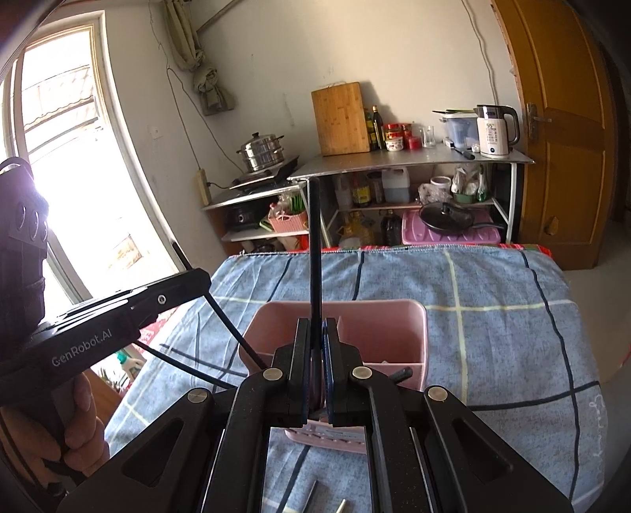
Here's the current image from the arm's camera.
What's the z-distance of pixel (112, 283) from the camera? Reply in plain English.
Maybe 2.755 m.
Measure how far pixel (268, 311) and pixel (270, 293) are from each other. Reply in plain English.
Looks like 0.248 m.
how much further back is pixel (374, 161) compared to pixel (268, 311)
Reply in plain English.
About 0.832 m.
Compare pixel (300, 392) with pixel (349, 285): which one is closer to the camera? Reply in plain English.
I'd say pixel (300, 392).
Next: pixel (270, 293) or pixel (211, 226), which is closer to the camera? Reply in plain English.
Pixel (270, 293), I think.
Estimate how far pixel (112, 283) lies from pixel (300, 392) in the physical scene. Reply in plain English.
4.071 m
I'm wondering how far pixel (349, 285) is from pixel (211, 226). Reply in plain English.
Around 1.344 m, point to point.
